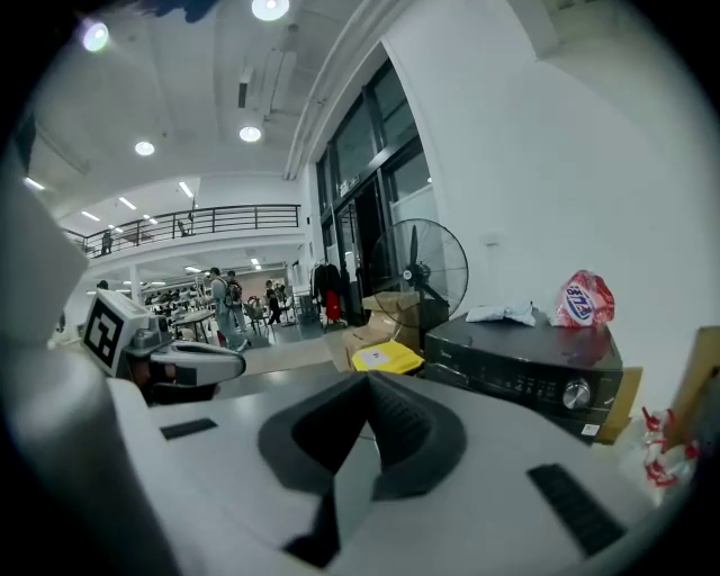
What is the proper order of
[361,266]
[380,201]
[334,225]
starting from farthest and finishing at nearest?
[334,225]
[361,266]
[380,201]

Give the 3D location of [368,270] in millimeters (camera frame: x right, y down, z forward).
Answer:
(68, -259, 2819)

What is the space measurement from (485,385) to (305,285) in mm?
5014

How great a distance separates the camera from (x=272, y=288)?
4670 mm

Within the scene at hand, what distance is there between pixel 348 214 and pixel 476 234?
2606 mm

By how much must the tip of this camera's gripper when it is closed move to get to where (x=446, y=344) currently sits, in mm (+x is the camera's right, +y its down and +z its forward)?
(283, 146, 420)

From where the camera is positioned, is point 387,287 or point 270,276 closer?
point 387,287

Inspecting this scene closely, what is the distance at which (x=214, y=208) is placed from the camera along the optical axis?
385.9 centimetres

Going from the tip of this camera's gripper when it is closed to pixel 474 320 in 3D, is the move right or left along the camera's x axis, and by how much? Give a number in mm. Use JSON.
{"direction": "right", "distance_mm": 463}

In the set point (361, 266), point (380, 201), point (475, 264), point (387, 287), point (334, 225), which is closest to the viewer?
point (475, 264)

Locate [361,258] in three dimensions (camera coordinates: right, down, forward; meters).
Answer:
(-0.045, -0.469, 2.823)

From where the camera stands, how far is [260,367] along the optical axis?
2.186 m

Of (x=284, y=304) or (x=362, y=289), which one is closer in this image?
(x=362, y=289)

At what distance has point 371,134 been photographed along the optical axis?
7.186ft

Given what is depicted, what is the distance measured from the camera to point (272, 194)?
466.2cm

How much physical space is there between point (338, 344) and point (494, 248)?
2550 mm

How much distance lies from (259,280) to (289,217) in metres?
2.253

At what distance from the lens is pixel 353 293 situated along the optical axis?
3353mm

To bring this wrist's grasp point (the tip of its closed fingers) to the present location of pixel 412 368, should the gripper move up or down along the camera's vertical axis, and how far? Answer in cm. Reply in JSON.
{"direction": "down", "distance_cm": 44.1}

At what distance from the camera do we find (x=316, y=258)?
14.129 feet

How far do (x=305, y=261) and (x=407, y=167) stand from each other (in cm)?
402.6

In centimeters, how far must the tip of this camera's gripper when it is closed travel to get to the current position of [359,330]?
186.6

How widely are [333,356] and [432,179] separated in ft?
8.004

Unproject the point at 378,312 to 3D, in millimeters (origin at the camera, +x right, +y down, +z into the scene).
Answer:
(163, 301, 1933)

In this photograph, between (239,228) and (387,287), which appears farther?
(239,228)

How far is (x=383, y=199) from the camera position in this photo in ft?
7.230

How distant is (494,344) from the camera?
41.6 cm
